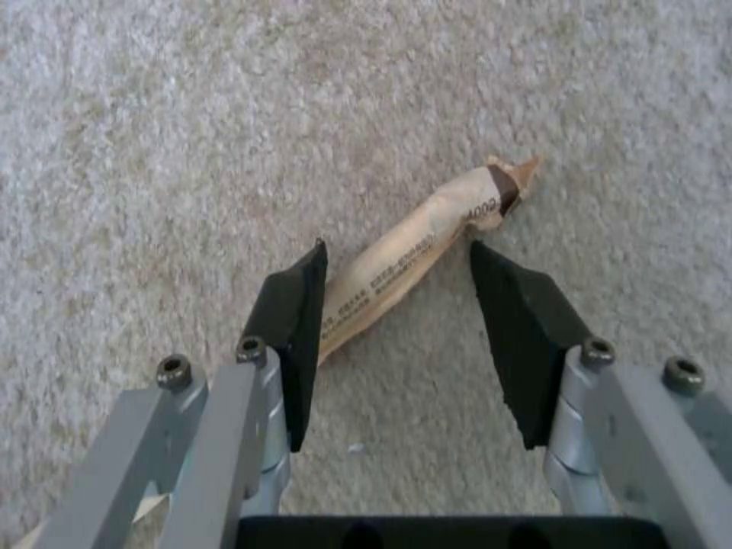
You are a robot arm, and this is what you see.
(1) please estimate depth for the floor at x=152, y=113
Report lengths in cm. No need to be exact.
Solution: around 14 centimeters
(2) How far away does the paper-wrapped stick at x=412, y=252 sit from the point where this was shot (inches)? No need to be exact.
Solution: around 5 inches
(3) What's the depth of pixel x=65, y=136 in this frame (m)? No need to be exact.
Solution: around 0.15 meters
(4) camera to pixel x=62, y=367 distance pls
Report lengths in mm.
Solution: around 138 millimeters
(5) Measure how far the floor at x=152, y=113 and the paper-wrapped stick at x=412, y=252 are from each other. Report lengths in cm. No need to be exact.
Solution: around 11 centimeters
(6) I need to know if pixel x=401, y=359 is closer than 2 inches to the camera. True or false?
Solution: false
